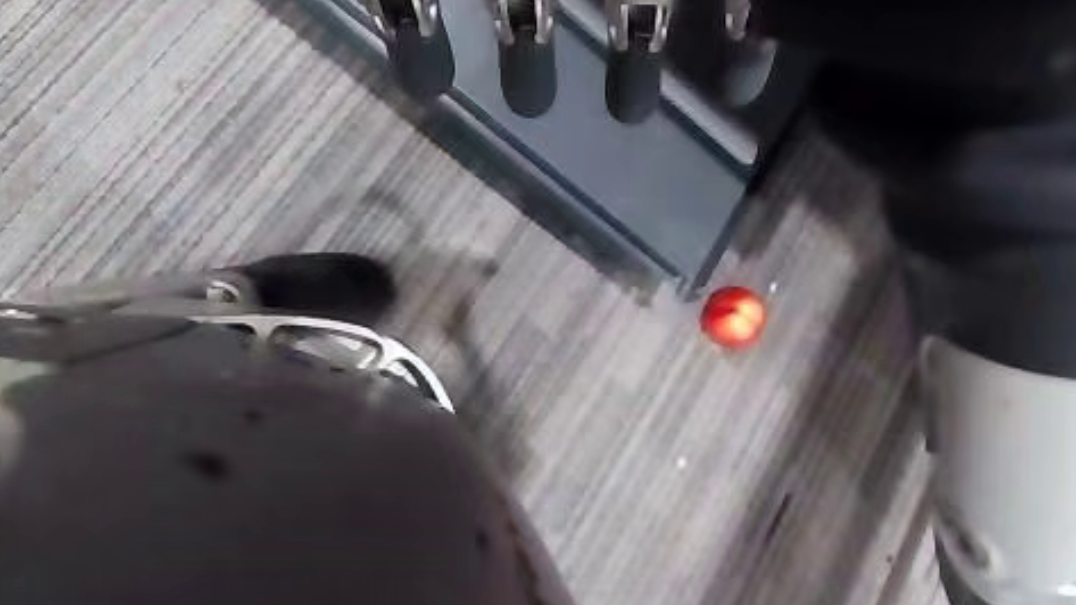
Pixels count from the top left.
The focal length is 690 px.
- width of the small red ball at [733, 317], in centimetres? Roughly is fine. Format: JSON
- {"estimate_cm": 5}
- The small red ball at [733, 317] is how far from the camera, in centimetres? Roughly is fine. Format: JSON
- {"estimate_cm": 52}
